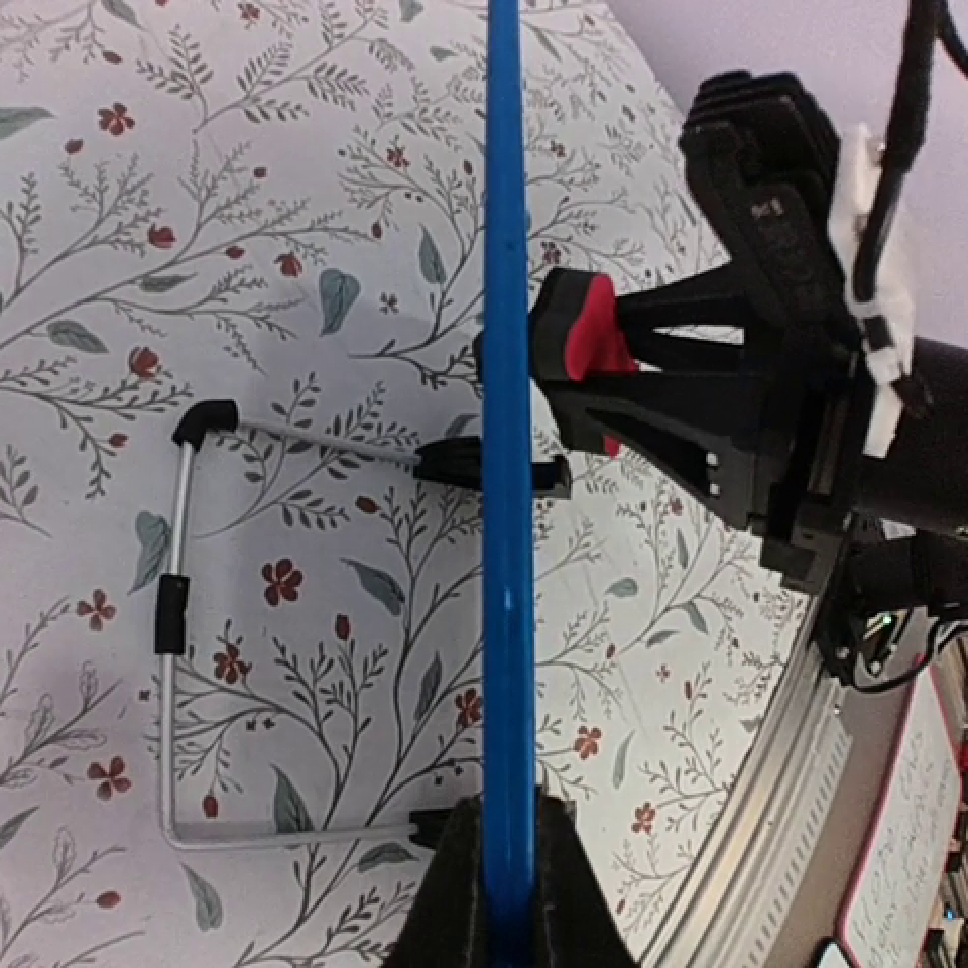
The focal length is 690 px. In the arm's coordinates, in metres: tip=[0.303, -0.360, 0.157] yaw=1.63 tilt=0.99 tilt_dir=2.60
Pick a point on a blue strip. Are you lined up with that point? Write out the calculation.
Blue strip: pixel (505, 372)
Spot straight below the gripper: (209, 736)
Offset right in the image ≈ -0.020 m (measured in the arm's xy plane; from this camera angle, the point appears right of the landing spot)
Offset up in the image ≈ 0.057 m
Image right, in the arm's axes = (cos(yaw), sin(yaw)) = (cos(1.63), sin(1.63)) = (-0.059, 0.998)
Image up, in the arm's axes = (-sin(yaw), cos(yaw)) = (-0.998, -0.059)
Move = offset right · image right + offset up · image up = -0.020 · (-0.059, 0.998) + 0.057 · (-0.998, -0.059) = (-0.056, -0.023) m
New position = tip + move = (0.303, -0.360) + (-0.056, -0.023) = (0.247, -0.383) m
Length of the move = √((-0.056)² + (-0.023)²) = 0.061 m
Lined up (within 0.02 m)? 0.061 ≥ 0.02, so no
